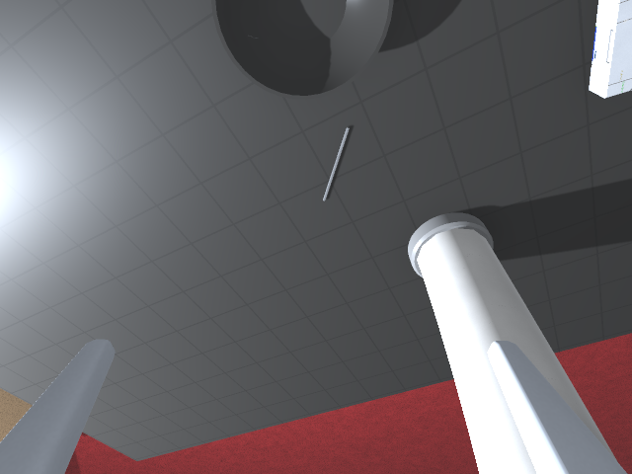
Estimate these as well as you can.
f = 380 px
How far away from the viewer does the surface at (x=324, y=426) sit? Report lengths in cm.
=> 238.1 centimetres or so.
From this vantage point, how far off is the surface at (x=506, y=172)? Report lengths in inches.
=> Somewhere near 15.5 inches.
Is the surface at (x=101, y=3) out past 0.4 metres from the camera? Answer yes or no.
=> No
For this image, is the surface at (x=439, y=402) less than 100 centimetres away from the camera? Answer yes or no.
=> No
